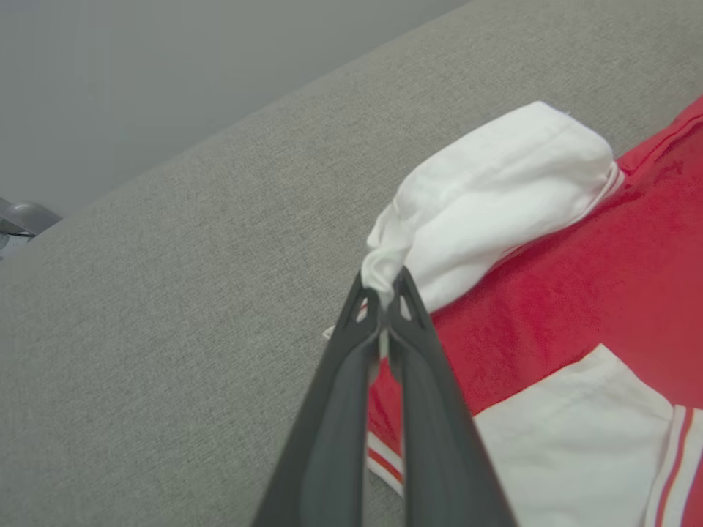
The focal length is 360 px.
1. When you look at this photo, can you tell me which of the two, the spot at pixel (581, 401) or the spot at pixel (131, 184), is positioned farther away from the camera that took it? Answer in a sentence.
Of the pair the spot at pixel (581, 401) and the spot at pixel (131, 184), the one farther out is the spot at pixel (131, 184).
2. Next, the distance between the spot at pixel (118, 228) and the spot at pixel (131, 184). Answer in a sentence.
The spot at pixel (131, 184) lies at a distance from the spot at pixel (118, 228) of about 5.7 cm.
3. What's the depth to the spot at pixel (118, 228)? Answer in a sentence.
The camera sees the spot at pixel (118, 228) at a depth of 29.5 cm.
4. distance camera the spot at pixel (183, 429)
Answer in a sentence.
The camera depth at the spot at pixel (183, 429) is 21.0 cm.
